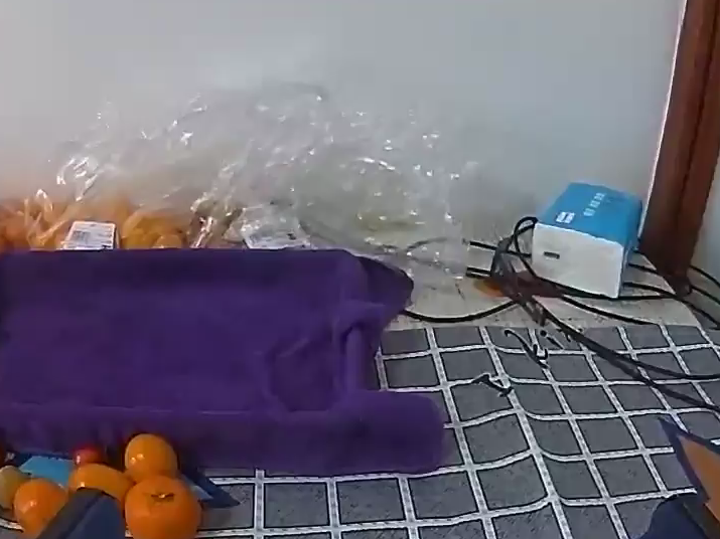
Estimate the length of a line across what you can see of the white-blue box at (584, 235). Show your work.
Physical span ≈ 9.3 cm
Edge pixels: (536, 222), (633, 250)
Apparent span = √((633 - 536)² + (250 - 222)²) = 101 px
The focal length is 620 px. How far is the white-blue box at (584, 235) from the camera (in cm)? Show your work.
Distance = focal length · physical span / apparent span = 620 · 9.3 / 101 = 57.1 cm
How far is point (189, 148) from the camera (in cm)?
58.3
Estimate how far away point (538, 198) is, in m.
0.70
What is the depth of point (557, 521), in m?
0.33
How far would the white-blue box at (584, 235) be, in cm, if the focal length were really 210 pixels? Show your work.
Distance = focal length · physical span / apparent span = 210 · 9.3 / 101 = 19.3 cm
